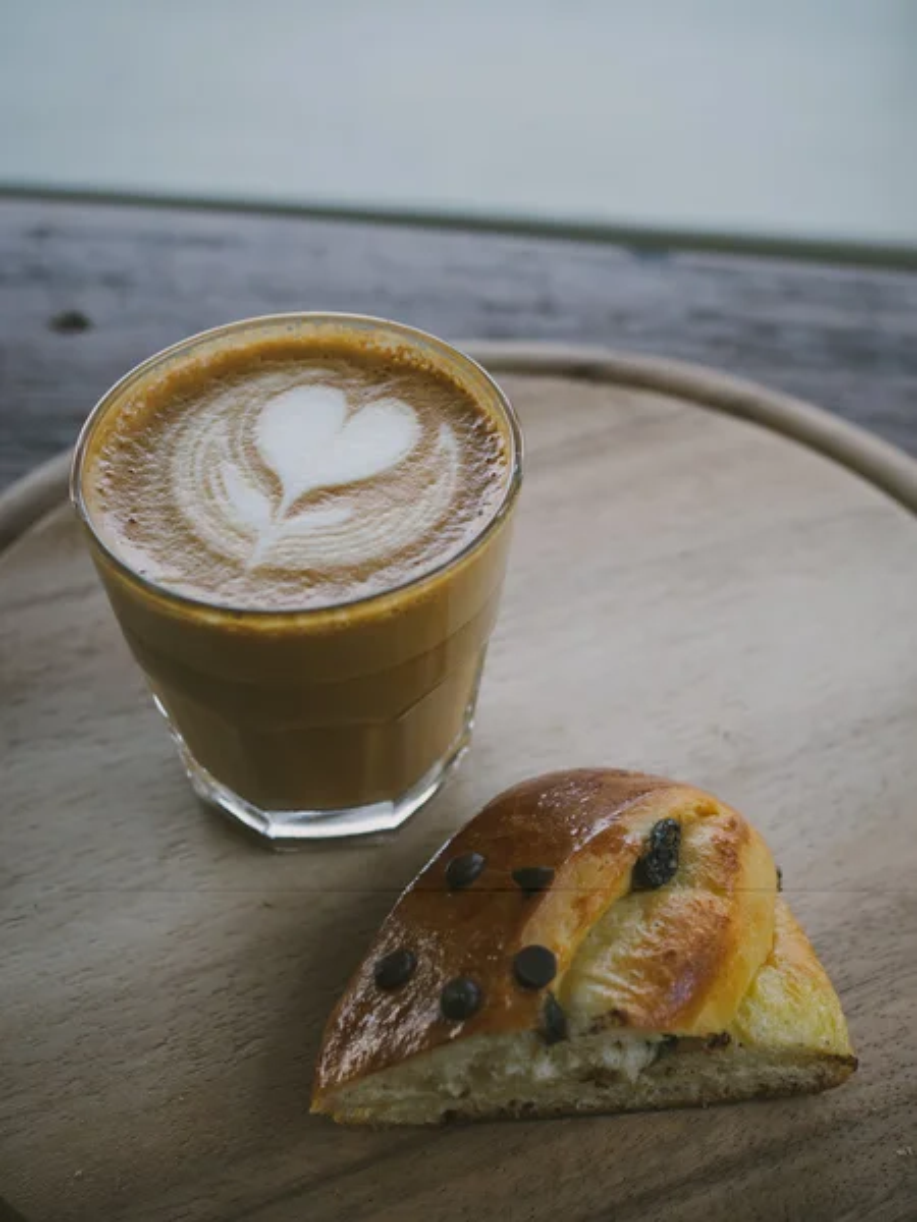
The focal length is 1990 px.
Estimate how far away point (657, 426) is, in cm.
48.1
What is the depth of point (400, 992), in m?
0.358
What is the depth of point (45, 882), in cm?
38.7
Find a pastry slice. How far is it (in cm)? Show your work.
Pixel: (585, 966)
Edge pixels: (333, 1015), (801, 933)
Apparent span = √((801 − 333)² + (1015 − 933)²) = 475 px
True span ≈ 8.5 cm
Depth = focal length × true span ÷ apparent span = 1990 × 8.5 ÷ 475 = 35.6 cm
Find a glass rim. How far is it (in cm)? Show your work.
Pixel: (257, 322)
Edge pixels: (70, 489), (522, 440)
Apparent span = √((522 − 70)² + (489 − 440)²) = 455 px
True span ≈ 9.3 cm
Depth = focal length × true span ÷ apparent span = 1990 × 9.3 ÷ 455 = 40.7 cm
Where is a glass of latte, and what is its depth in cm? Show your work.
Pixel: (304, 559)
Edge pixels: (284, 318), (333, 836)
Apparent span = √((333 − 284)² + (836 − 318)²) = 520 px
True span ≈ 10.0 cm
Depth = focal length × true span ÷ apparent span = 1990 × 10.0 ÷ 520 = 38.3 cm
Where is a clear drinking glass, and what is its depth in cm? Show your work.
Pixel: (325, 664)
Edge pixels: (308, 314), (320, 836)
Apparent span = √((320 − 308)² + (836 − 314)²) = 522 px
True span ≈ 10.0 cm
Depth = focal length × true span ÷ apparent span = 1990 × 10.0 ÷ 522 = 38.1 cm
